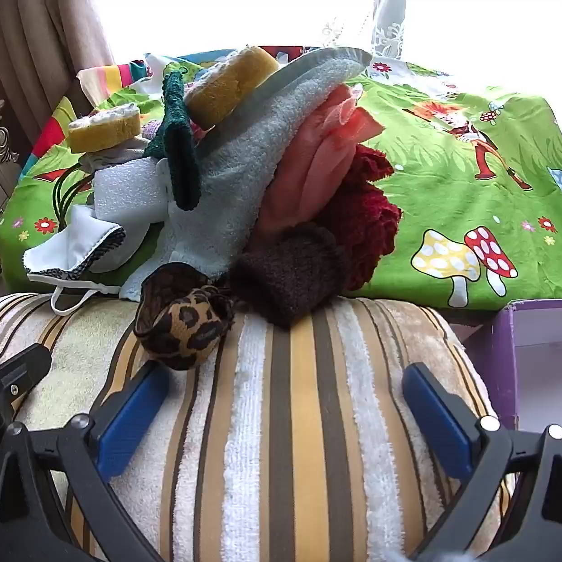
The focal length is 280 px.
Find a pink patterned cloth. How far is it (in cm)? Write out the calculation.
Position in the image: (314, 164)
Endpoints: (283, 154), (334, 193)
Size in the image = √((334 − 283)² + (193 − 154)²) = 64 px
Actual size ≈ 3.5 cm
Distance = focal length × actual size ÷ size in the image = 280 × 3.5 ÷ 64 = 15.3 cm
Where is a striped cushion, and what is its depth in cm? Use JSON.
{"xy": [281, 464], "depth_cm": 7.1}
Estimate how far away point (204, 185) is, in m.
0.161
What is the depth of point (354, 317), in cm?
13.2
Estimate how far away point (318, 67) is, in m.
0.133
